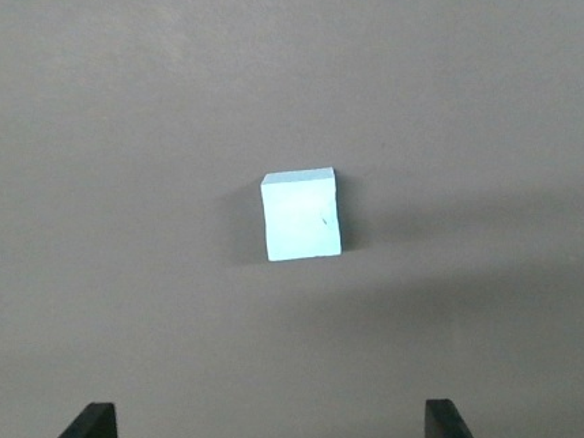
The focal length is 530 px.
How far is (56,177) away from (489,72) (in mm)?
383

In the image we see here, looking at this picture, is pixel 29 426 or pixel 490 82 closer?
pixel 490 82

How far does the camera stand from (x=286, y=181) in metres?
0.412

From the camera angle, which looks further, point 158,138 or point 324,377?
point 324,377

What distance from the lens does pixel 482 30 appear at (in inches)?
16.89

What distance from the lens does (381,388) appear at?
49.9cm

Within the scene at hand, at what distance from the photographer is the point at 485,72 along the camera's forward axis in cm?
43.6

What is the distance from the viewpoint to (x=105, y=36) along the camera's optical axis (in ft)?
1.460

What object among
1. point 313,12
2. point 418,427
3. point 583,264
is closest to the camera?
point 313,12

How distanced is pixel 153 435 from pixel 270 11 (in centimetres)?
41.4

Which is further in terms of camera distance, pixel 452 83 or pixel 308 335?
pixel 308 335

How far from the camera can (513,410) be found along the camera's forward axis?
1.631 feet

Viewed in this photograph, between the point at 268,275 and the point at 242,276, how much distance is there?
2.4 centimetres

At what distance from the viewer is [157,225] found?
1.565 feet

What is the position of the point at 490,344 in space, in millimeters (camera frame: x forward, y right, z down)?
(485, 186, 118)

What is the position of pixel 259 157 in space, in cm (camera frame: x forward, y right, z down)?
(46.0, -2.8, -5.3)

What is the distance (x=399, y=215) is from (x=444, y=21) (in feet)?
0.540

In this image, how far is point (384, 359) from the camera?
493mm

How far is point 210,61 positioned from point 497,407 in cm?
41.5

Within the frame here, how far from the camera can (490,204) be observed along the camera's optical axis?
1.502 ft

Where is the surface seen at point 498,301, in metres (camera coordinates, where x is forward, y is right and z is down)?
(0.476, 0.190, 0.076)

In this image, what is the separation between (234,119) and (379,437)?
33.4 centimetres

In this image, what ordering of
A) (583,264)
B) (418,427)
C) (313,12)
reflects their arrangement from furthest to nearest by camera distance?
(418,427)
(583,264)
(313,12)
